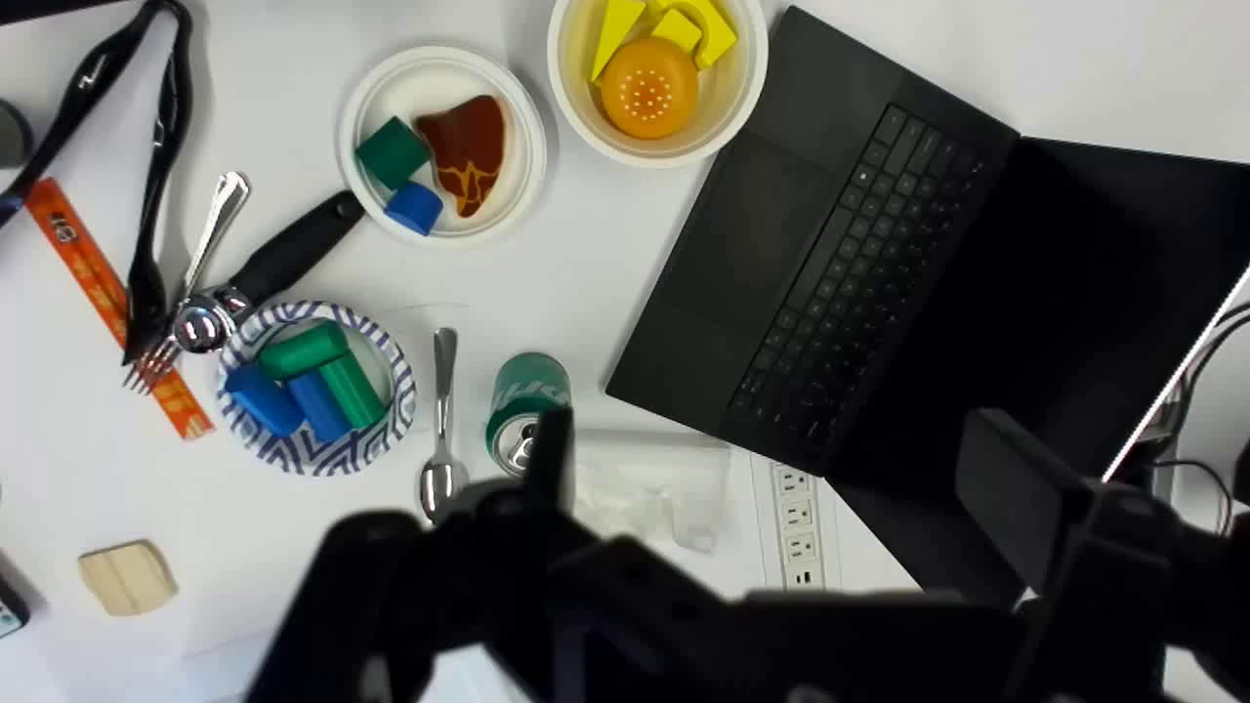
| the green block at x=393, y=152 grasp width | 42 mm |
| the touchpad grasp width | 103 mm |
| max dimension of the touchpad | 149 mm |
